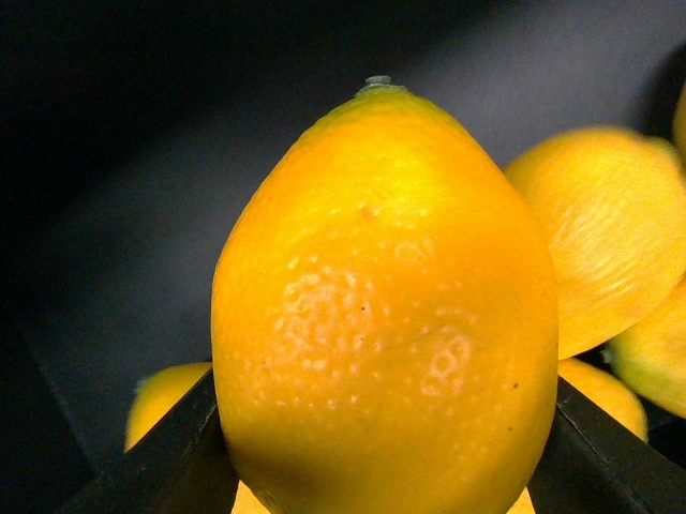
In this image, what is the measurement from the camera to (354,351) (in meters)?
0.061

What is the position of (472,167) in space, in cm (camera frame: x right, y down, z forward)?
(2.1, -1.5, 6.9)

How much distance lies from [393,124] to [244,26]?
14.9 cm

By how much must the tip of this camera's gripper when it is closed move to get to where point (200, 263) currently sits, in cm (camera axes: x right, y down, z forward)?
(-7.2, -2.2, 9.0)

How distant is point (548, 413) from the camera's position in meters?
0.071

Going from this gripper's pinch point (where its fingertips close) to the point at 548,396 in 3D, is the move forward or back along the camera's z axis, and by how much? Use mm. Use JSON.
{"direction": "back", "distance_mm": 30}

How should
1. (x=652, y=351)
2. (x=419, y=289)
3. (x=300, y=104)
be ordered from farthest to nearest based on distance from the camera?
(x=300, y=104) → (x=652, y=351) → (x=419, y=289)

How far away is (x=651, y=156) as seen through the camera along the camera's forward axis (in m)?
0.123

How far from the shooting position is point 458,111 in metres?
0.168

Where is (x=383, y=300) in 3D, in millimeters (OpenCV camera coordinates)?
(6, 5, 61)

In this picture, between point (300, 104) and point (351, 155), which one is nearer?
point (351, 155)

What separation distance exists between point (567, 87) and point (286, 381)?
0.160 m

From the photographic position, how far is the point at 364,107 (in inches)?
2.90

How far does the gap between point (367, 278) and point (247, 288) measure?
20 mm

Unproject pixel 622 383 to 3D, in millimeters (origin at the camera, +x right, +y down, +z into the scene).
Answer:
(94, 41, 142)

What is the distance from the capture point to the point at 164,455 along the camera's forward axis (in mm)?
64

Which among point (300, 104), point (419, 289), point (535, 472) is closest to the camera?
point (419, 289)

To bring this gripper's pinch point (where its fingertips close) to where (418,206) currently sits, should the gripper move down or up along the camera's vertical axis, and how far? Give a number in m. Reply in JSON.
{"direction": "up", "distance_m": 0.031}

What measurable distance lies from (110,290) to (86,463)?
3.48 inches

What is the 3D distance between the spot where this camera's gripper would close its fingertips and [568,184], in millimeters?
75

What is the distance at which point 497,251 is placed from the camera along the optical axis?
66 millimetres

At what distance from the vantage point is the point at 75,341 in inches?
8.13

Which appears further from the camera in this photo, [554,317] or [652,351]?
[652,351]

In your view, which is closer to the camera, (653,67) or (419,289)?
(419,289)

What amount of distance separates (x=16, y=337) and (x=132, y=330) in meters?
0.061

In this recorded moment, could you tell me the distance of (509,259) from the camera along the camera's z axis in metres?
0.067

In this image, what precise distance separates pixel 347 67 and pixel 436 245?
139 mm
